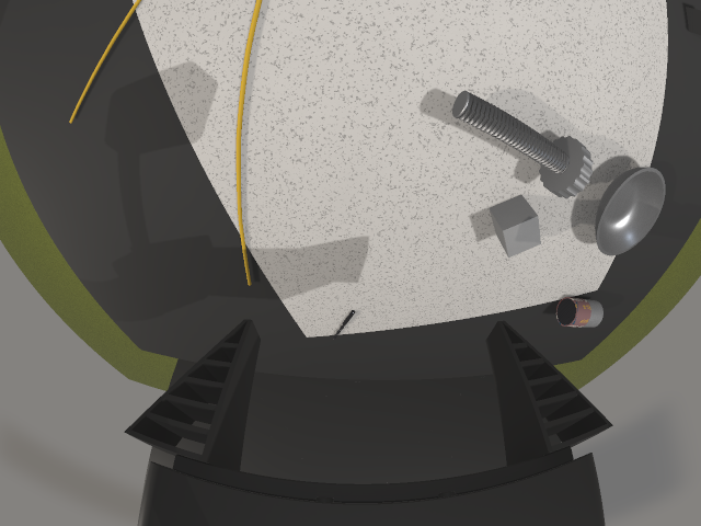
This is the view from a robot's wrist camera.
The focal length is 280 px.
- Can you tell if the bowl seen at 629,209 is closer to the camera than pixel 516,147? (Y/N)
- N
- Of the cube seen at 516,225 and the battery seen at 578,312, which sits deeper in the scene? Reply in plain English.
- That's the battery.
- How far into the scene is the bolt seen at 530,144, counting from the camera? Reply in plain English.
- It's roughly 4.5 in from the lens.
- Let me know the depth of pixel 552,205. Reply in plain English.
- Estimated at 6.6 in.
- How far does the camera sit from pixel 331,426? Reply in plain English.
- Maybe 18.1 in.
